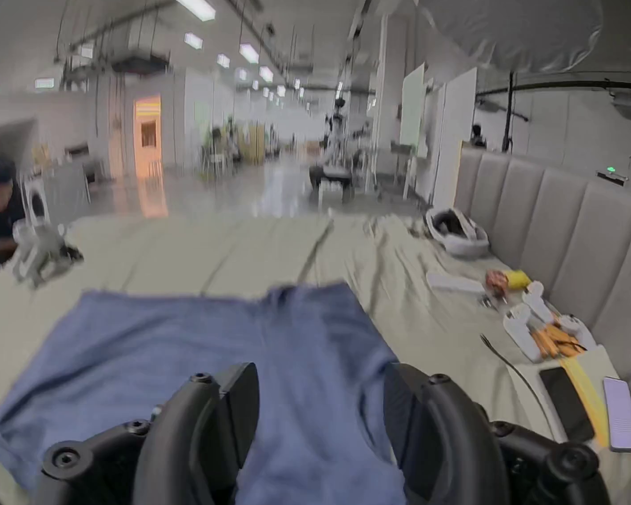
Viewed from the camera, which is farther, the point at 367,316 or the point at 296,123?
the point at 296,123

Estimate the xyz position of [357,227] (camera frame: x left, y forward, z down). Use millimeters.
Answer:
(-156, 922, -93)

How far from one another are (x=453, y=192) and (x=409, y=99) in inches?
137.99

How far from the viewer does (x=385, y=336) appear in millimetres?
417

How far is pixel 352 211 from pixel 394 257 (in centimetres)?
236.6

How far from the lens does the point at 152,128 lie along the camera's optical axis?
5.62m

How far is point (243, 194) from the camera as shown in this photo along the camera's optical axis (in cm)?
376.1

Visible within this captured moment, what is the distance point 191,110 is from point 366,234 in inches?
281.30

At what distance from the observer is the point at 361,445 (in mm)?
240

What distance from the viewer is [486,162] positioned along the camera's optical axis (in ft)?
2.45

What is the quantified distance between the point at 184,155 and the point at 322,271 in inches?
274.23

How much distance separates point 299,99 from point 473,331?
7331mm

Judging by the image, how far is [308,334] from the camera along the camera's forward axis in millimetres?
418

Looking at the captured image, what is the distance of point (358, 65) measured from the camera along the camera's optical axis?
222.58 inches

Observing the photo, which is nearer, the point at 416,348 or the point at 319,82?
the point at 416,348

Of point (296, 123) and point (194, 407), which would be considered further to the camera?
point (296, 123)

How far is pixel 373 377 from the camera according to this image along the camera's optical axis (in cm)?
33.6

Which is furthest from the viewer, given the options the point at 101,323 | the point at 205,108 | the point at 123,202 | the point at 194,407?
the point at 205,108

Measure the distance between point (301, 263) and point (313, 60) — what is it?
7.51 meters

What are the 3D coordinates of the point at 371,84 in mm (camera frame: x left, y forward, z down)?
(-1487, 5849, -4595)

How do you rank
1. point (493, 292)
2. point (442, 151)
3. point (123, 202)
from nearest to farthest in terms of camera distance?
point (493, 292)
point (442, 151)
point (123, 202)

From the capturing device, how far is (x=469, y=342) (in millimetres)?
391

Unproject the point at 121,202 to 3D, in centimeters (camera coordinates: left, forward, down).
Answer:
(349.6, 364.1, -94.0)
